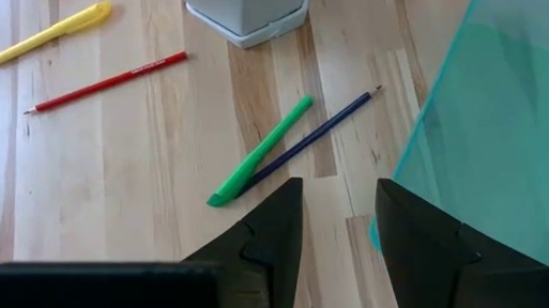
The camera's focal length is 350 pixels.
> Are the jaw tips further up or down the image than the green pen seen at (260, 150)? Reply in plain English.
In the image, the jaw tips appear further down.
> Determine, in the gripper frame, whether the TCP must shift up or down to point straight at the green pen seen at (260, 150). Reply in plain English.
To aim directly at the green pen seen at (260, 150), the end effector must shift, in its own frame, down.
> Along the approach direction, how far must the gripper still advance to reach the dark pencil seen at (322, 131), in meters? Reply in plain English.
Ignoring sideways offset, the dark pencil seen at (322, 131) is ahead of the fingertips along the tool axis by 0.21 meters.
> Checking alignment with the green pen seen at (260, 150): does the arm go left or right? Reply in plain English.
Aligning the TCP with the green pen seen at (260, 150) requires a shift to the left.
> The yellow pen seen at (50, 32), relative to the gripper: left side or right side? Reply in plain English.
With the gripper as reference, the yellow pen seen at (50, 32) sits to the left.
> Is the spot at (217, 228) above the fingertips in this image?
No.
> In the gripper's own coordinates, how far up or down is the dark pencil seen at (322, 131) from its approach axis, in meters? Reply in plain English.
The up/down offset of the dark pencil seen at (322, 131) from the tool axis, in the gripper's frame, is 0.05 meters down.
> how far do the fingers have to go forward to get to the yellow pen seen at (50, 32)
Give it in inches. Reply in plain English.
In the gripper's forward direction, the gap from the tips to the yellow pen seen at (50, 32) measures 11 inches.
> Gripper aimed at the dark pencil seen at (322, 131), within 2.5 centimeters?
No
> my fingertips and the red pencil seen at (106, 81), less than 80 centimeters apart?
Yes
